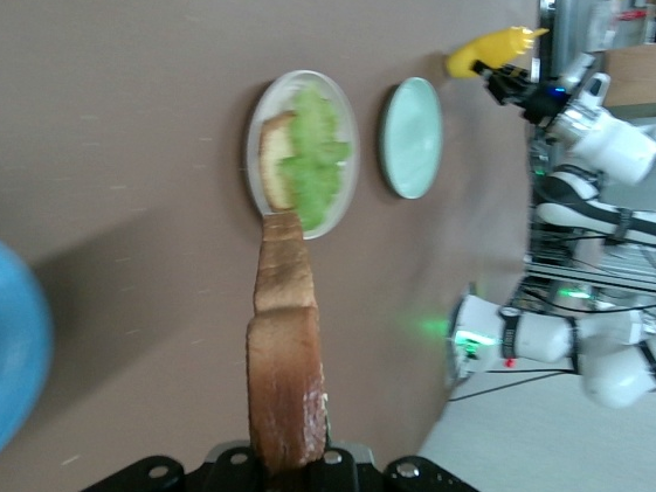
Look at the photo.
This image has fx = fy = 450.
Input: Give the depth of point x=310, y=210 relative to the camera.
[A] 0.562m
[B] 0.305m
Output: A
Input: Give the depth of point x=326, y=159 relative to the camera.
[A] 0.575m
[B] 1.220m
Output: A
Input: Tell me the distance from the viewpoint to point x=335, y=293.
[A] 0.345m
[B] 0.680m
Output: B
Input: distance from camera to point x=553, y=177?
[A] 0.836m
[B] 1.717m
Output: A
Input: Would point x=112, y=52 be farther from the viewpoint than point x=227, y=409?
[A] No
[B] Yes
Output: A
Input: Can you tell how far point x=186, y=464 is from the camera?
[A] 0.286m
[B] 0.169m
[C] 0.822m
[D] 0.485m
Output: D
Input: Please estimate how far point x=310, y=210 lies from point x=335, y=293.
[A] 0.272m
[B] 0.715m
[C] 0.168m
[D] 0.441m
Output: C
